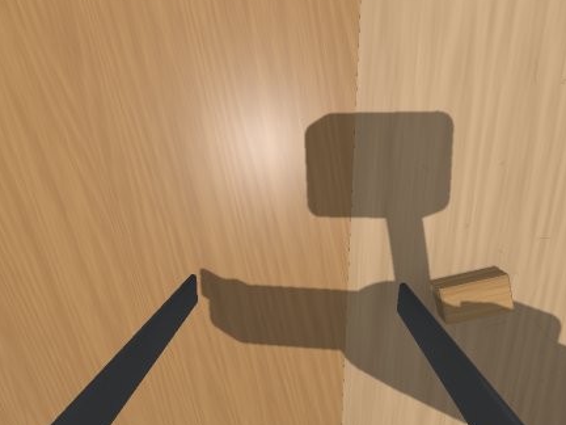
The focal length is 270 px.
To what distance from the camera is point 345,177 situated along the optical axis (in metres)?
0.125

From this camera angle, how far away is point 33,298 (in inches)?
6.21

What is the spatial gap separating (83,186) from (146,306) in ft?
0.236

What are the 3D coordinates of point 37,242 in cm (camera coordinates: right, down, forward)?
(-13.5, 1.7, 15.0)

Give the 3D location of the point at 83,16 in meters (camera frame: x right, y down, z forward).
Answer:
(-0.091, -0.089, 0.123)

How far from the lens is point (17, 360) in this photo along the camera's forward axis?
0.168m

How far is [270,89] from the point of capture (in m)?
0.121

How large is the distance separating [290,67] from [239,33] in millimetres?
27

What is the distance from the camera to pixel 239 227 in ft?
0.445

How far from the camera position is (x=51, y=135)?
13.6 centimetres

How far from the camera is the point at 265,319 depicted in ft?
0.475

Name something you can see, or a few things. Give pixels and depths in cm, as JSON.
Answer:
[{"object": "block", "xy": [473, 295], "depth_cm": 11.8}]

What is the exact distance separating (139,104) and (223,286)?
0.100 metres

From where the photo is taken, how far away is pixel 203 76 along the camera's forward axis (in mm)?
123

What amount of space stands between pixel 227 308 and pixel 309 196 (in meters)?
0.077
